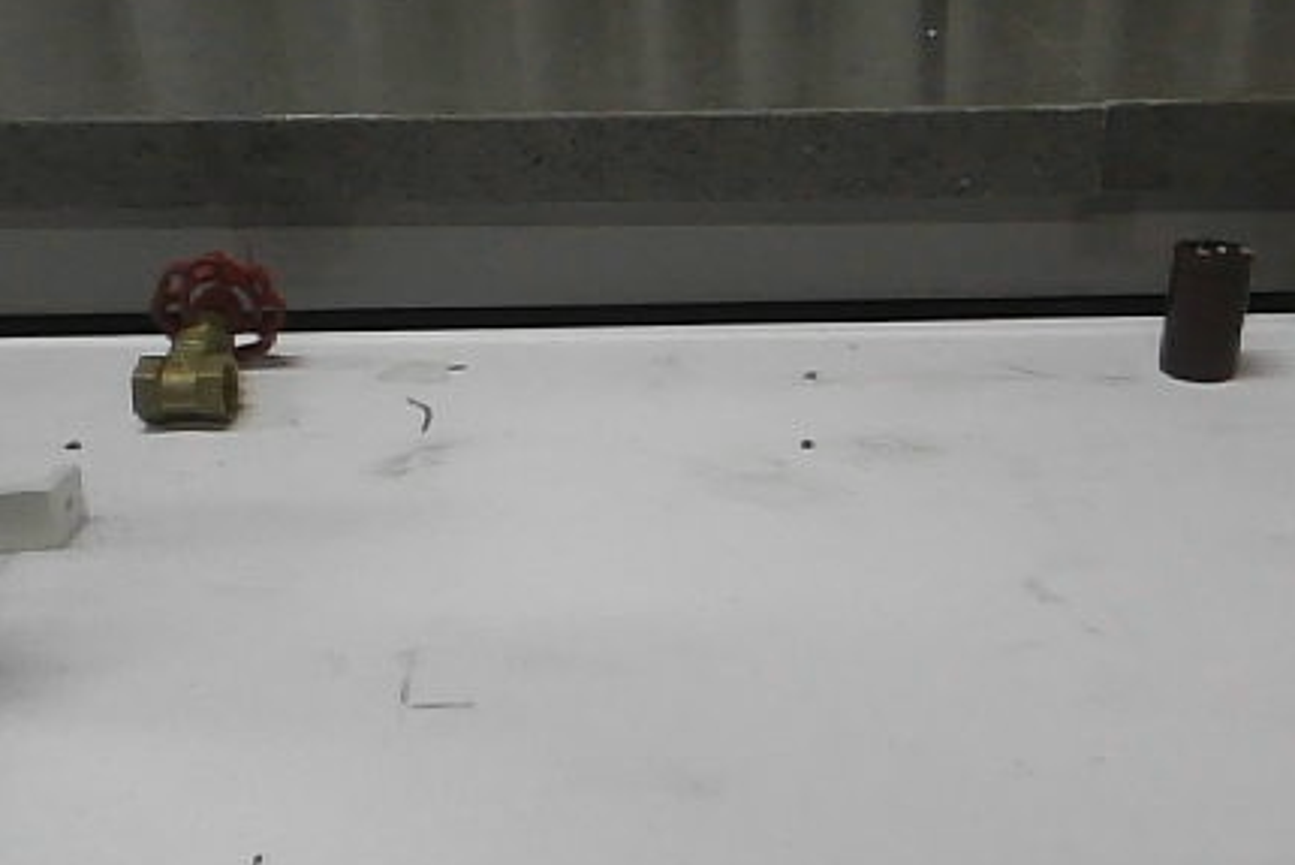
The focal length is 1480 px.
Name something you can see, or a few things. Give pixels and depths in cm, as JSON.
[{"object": "brass valve red handle", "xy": [215, 308], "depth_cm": 59.9}, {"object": "dark brown cylindrical coupling", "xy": [1203, 333], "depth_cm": 57.9}, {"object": "grey stone countertop", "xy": [7, 73], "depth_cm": 126.3}]
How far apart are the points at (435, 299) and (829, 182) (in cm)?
18.3
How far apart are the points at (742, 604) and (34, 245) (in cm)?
39.6
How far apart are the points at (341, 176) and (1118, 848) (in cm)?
42.7
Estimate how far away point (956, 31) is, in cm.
123.8
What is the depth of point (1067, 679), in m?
0.409
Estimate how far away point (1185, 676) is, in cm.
41.3
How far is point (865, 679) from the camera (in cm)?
41.3
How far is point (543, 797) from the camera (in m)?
0.369
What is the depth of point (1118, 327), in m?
0.642
